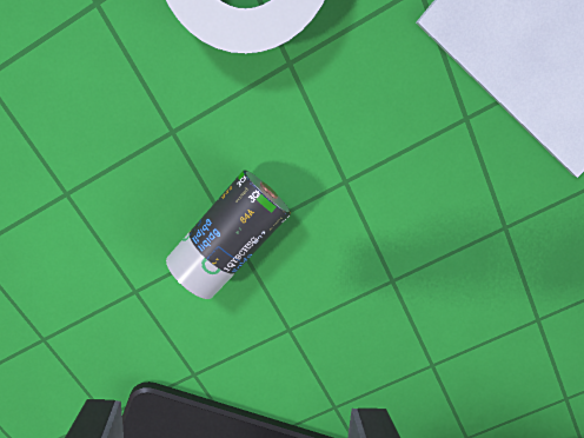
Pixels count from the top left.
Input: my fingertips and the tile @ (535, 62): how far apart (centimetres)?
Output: 17.8 cm
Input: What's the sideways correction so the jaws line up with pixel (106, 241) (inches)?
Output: left: 2.3 in
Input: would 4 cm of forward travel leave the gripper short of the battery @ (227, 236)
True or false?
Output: true
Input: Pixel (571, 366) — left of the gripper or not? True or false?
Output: false
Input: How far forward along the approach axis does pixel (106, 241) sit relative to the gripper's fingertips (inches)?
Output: 4.1 in
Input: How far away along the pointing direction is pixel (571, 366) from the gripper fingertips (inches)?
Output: 4.4 in
